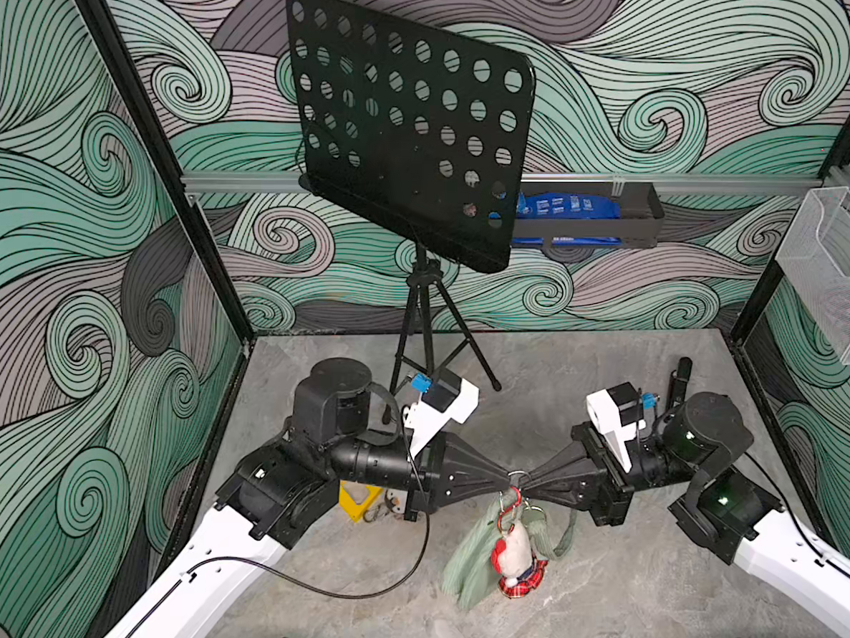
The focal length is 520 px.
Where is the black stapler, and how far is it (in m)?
(680, 377), 1.104 m
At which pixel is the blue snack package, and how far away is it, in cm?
(545, 205), 94.4 cm
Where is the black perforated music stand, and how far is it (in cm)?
(425, 132), 68.3 cm
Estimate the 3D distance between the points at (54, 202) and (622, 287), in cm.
102.8
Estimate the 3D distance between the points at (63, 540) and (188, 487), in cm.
31.4
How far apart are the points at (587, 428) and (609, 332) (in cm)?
72.9
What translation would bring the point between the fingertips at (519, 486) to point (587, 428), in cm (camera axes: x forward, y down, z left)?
2.4, -5.9, -7.8
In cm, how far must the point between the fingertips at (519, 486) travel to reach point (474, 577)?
11.0
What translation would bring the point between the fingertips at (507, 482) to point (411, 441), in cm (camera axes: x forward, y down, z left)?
-2.5, -4.6, 9.7
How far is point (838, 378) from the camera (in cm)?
95.0
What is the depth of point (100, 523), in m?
0.789
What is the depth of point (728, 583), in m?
0.860
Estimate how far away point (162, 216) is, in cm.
95.3
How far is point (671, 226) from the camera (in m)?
1.060
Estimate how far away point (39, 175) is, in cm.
67.9
